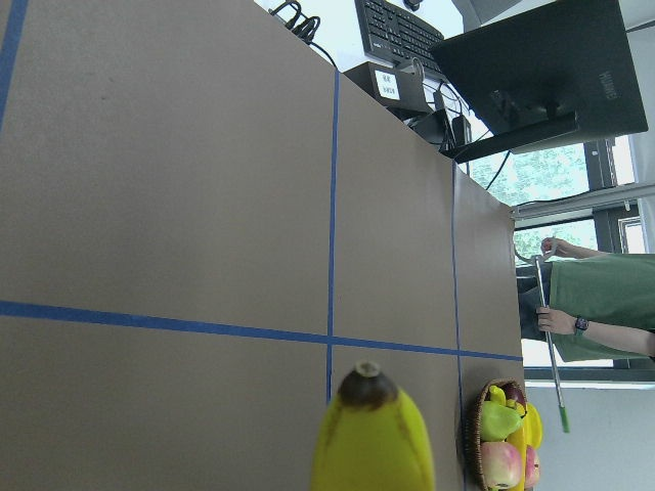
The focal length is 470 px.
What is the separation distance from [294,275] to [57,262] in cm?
26.8

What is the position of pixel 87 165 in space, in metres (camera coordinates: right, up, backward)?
(-0.198, 0.068, -0.392)

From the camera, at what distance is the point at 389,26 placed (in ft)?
3.540

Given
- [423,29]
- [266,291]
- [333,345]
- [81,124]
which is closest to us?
[81,124]

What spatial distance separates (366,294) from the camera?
689 millimetres

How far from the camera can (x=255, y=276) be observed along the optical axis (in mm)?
522

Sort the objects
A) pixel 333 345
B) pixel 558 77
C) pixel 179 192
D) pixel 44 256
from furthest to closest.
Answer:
pixel 558 77
pixel 333 345
pixel 179 192
pixel 44 256

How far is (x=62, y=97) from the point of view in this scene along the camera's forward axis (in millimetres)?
383

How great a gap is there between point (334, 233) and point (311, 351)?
0.536ft

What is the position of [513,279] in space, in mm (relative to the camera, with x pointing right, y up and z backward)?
(480, -83, -1226)

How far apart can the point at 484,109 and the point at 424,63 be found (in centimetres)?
23.4

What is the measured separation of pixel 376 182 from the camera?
0.754 metres

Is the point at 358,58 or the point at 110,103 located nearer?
the point at 110,103

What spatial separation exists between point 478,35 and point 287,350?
687mm

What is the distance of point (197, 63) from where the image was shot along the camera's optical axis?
0.499 meters

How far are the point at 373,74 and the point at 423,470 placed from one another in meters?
0.849

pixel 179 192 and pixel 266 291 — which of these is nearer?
pixel 179 192

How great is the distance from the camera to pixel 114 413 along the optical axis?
1.243 feet

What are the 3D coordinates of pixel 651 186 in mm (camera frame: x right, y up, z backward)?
(837, 157, -1223)

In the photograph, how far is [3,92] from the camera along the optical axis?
13.74 inches

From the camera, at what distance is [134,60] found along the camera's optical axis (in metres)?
0.440

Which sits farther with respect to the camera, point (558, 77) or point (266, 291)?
point (558, 77)

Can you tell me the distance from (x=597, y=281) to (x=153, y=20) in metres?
1.407
